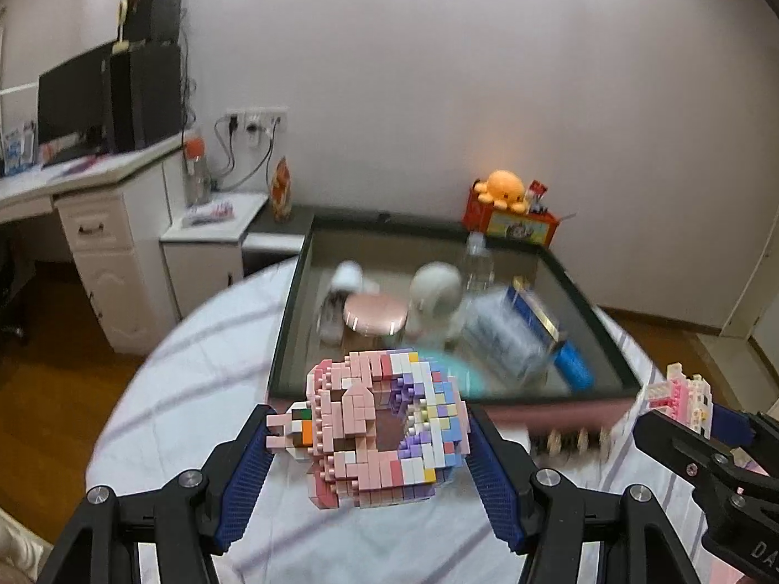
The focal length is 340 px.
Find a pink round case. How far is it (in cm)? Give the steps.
Pixel: (374, 314)
Edge pixels: (343, 315), (407, 315)
Span in the image = 407 − 343 = 64 px
Actual span ≈ 4.5 cm
Distance = focal length × actual span / span in the image = 340 × 4.5 / 64 = 23.9 cm
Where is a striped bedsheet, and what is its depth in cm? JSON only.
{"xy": [374, 583], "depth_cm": 14.8}
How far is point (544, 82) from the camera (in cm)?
94.3
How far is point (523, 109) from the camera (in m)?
1.031
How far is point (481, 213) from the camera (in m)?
1.133
